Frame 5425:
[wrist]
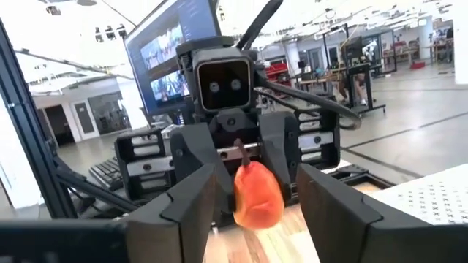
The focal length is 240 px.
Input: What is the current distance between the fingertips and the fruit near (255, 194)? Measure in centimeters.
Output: 1.0 cm
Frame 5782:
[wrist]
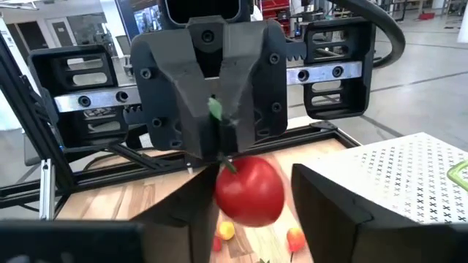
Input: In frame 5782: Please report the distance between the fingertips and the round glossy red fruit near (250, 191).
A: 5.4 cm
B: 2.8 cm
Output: B
